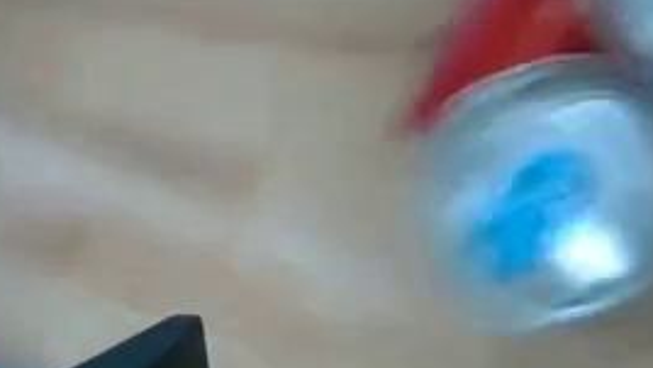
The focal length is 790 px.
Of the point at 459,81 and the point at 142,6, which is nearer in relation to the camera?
the point at 459,81

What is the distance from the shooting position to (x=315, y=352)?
0.328 metres

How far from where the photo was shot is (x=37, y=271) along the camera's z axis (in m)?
0.428

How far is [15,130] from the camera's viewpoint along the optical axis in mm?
459

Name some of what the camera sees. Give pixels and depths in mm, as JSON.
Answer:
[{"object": "blue-topped can", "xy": [559, 230], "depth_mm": 147}]

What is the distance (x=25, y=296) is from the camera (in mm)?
430

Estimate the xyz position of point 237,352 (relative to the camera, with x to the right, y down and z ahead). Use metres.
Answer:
(-0.037, 0.073, 0.350)

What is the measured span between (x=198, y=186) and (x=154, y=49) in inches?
3.08

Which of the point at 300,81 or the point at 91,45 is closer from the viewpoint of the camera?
the point at 300,81

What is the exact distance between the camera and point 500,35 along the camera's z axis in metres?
0.240

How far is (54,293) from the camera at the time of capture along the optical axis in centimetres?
41.9

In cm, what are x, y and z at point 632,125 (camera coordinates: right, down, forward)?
(5.9, -1.1, 14.8)

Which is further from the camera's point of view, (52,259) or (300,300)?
(52,259)

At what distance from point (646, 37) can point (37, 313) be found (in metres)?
0.353

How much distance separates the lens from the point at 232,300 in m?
0.357

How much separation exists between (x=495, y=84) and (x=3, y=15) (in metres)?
0.392

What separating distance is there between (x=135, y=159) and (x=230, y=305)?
9.5cm

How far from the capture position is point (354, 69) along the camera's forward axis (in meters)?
0.344
